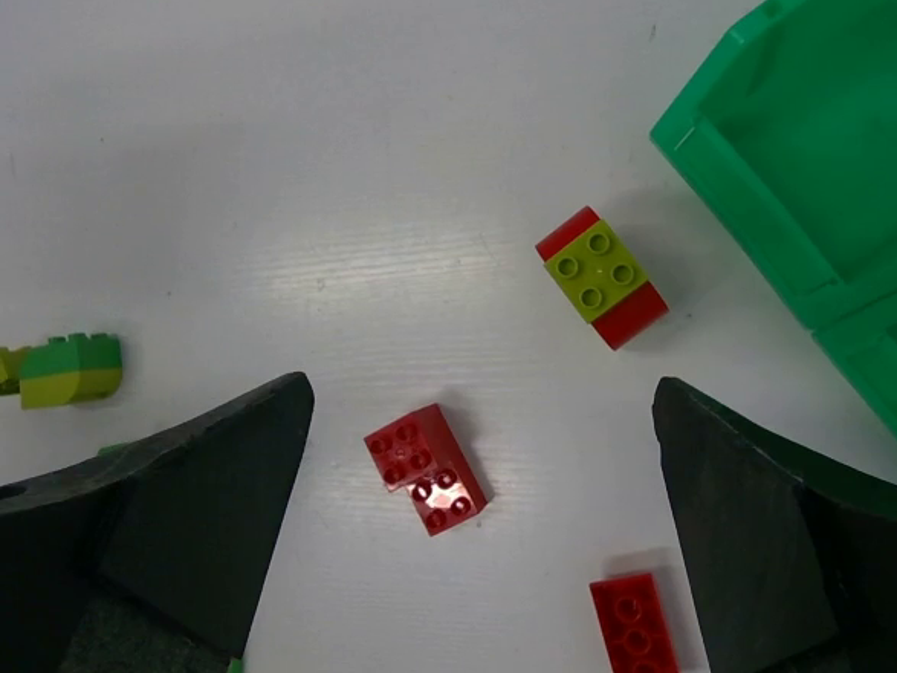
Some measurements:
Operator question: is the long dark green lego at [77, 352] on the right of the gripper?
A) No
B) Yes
A
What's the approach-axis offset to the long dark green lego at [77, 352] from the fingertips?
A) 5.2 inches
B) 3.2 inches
A
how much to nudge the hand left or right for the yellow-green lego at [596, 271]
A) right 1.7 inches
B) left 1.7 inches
A
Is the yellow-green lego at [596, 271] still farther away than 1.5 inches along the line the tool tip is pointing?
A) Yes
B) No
A
